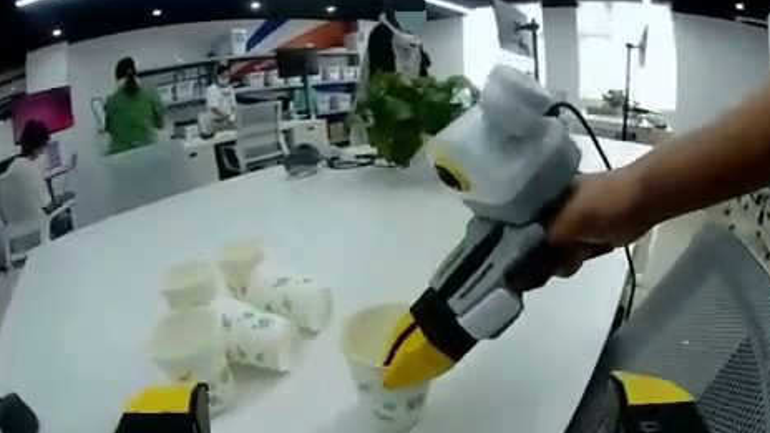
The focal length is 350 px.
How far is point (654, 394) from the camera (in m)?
0.076
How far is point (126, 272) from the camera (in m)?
0.506
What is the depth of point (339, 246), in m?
0.597
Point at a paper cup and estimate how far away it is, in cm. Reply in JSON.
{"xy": [276, 291], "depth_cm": 36.3}
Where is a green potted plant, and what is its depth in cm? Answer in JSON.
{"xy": [402, 111], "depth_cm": 81.3}
